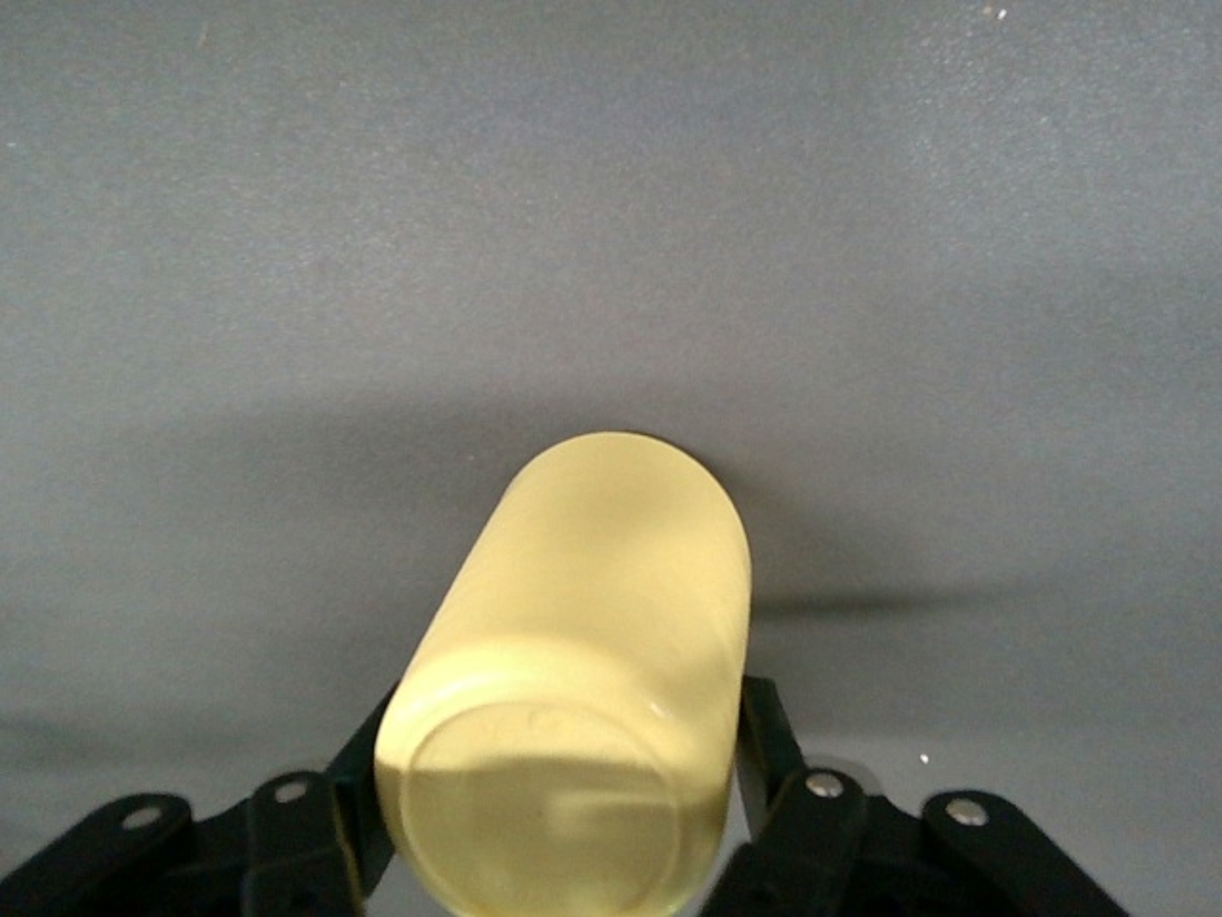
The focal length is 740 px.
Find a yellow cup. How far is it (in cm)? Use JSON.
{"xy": [554, 755], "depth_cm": 11.0}
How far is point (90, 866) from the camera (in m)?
0.094
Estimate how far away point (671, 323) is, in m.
0.175
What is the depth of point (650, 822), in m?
0.111
